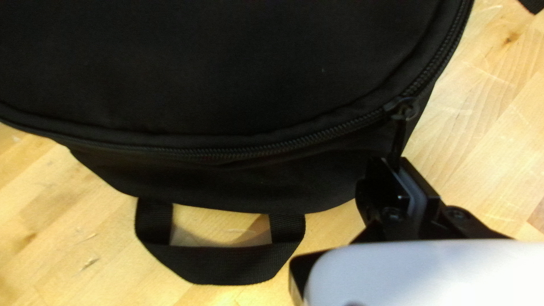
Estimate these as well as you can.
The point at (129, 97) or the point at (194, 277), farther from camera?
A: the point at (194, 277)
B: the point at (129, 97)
A
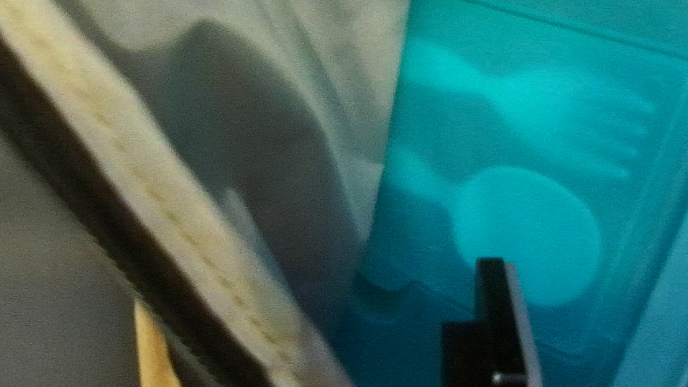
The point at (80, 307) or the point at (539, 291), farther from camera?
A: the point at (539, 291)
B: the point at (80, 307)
B
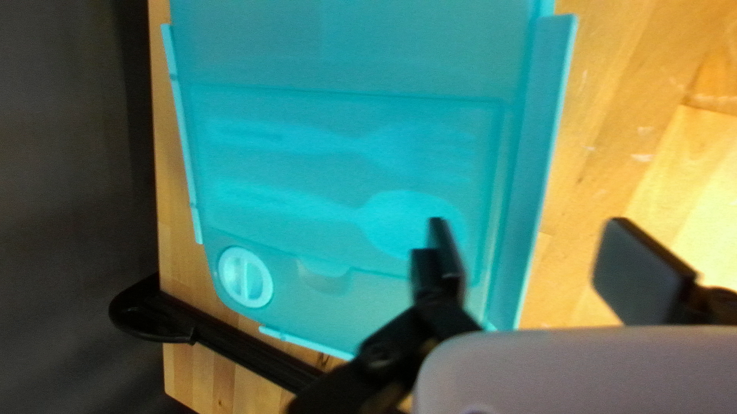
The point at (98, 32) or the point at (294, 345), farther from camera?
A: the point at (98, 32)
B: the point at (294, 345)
A
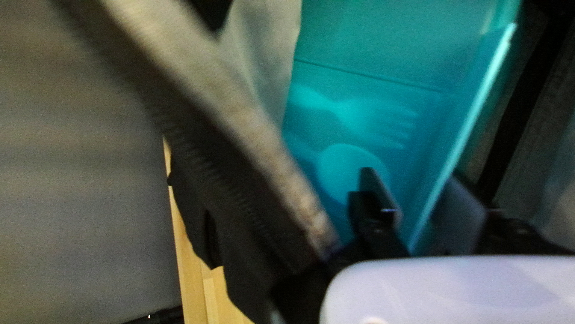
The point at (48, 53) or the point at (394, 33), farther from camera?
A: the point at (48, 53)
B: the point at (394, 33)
A
